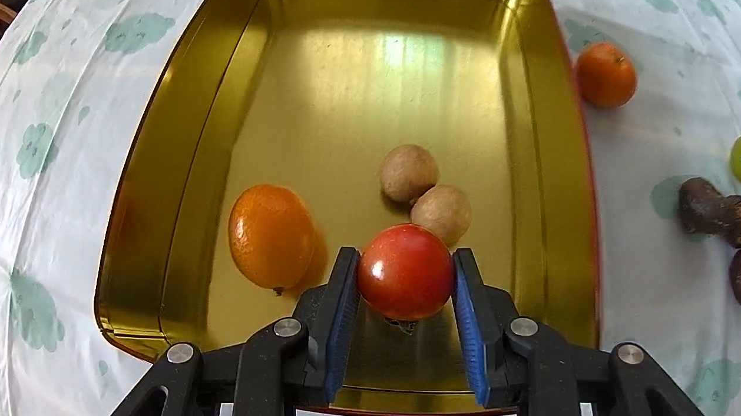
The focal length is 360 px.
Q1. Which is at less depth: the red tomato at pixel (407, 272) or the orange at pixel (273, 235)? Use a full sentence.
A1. When the red tomato at pixel (407, 272) and the orange at pixel (273, 235) are compared by distance to the camera, the closer is the red tomato.

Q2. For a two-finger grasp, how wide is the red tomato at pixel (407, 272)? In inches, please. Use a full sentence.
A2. The red tomato at pixel (407, 272) is approximately 1.1 in in width.

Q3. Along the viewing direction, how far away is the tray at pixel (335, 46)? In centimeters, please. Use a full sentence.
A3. Seen from the camera, the tray at pixel (335, 46) lies at a depth of 20.0 cm.

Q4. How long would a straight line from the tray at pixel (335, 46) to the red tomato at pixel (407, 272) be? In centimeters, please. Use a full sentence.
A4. Measured point to point, the tray at pixel (335, 46) and the red tomato at pixel (407, 272) are 14.7 cm apart.

